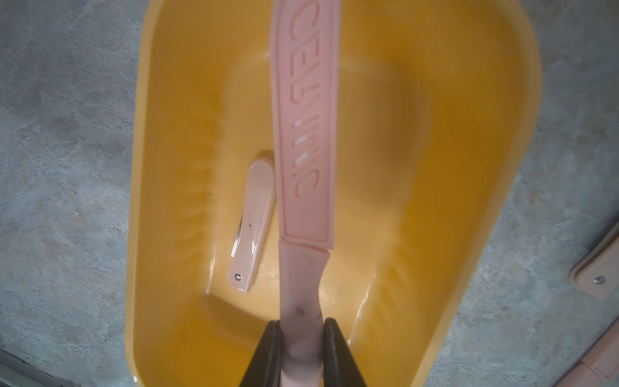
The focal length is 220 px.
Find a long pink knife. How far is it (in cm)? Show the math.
Position in the image: (305, 134)
Edge pixels: (277, 192), (334, 194)
Apparent size = √((334 - 277)² + (194 - 192)²) = 57 px
Physical size ≈ 1.9 cm
Depth = focal length · physical size / apparent size = 220 · 1.9 / 57 = 7.3 cm
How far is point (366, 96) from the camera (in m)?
0.14
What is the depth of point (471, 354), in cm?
17.8
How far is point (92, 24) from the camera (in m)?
0.17
